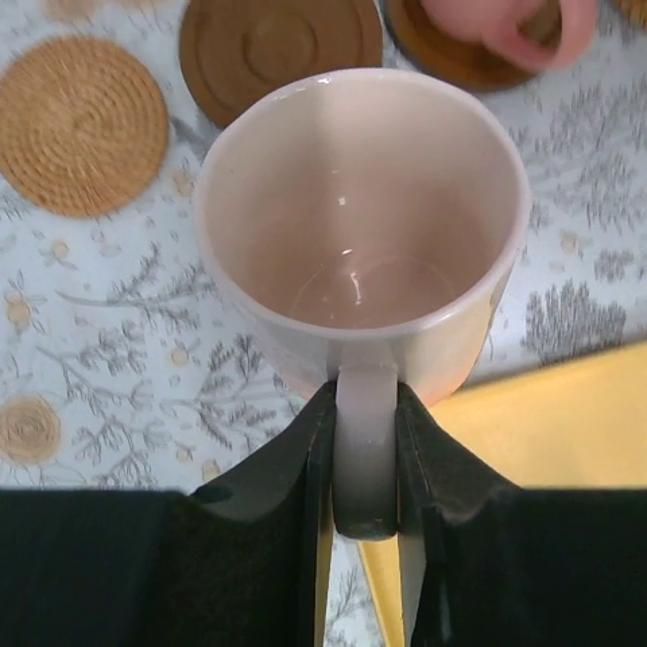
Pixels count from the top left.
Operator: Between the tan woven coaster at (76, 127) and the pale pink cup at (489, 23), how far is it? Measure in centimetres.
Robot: 22.1
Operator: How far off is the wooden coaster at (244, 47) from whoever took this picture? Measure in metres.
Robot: 0.279
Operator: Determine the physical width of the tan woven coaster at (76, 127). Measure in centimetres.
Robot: 9.9
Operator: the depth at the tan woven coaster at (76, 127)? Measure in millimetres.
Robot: 280
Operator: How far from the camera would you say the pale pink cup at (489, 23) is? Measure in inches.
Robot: 9.5
